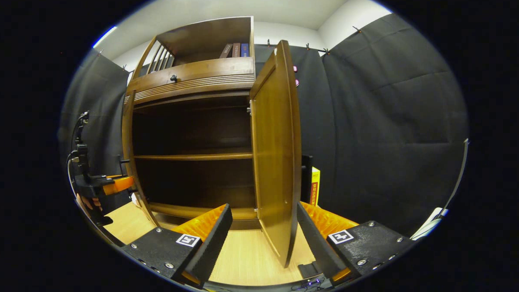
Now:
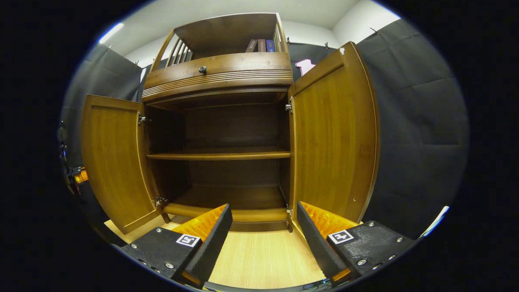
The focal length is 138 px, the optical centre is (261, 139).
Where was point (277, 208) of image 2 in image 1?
[249, 208]
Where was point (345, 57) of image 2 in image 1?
[276, 59]
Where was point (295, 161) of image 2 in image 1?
[255, 162]
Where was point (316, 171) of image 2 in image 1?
[267, 171]
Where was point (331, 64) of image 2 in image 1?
[269, 67]
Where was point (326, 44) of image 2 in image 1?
[307, 45]
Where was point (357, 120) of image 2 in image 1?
[282, 122]
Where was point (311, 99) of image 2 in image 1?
[261, 102]
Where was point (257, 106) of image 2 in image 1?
[232, 109]
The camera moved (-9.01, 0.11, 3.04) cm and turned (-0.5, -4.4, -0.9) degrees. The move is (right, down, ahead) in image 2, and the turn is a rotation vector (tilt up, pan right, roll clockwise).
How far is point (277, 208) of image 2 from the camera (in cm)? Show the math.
Match in image 1: (249, 208)
Lens distortion: too large to triangulate
Estimated depth ≈ 56.7 cm
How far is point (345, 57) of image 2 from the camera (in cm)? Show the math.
Match in image 1: (276, 59)
Lens distortion: too large to triangulate
Estimated depth ≈ 14.9 cm
